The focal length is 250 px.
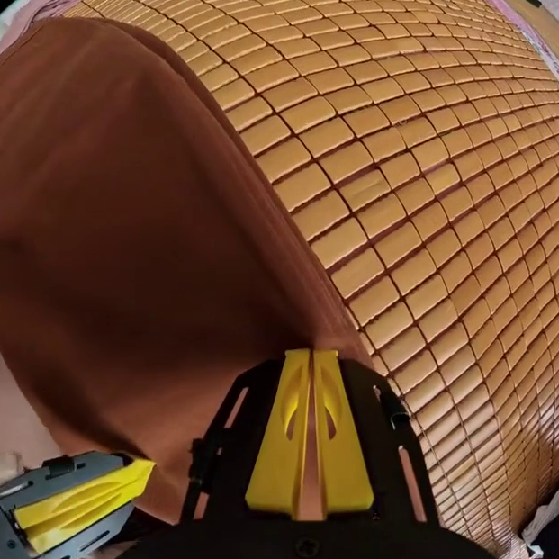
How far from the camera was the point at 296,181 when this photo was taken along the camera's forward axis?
0.691ft

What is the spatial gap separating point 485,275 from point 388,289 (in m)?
0.131

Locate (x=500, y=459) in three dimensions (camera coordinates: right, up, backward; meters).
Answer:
(0.326, -0.240, -0.209)

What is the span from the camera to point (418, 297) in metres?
0.217

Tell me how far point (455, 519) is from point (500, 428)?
17.9cm

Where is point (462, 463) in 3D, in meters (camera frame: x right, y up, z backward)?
(0.236, -0.221, -0.207)

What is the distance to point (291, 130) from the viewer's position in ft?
0.696

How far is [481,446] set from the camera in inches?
8.21

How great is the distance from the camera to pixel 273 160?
20.9 cm

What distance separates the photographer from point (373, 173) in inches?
8.48

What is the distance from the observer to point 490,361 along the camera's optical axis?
0.714 ft

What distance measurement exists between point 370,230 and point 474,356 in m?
0.182

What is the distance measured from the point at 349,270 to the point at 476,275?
0.151 metres

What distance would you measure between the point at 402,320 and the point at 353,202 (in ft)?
0.379

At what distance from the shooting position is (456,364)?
0.215 m

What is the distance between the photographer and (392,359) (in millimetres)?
214

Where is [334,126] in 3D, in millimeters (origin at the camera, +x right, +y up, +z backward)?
(46, 143, -214)

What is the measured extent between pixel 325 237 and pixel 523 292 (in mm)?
268
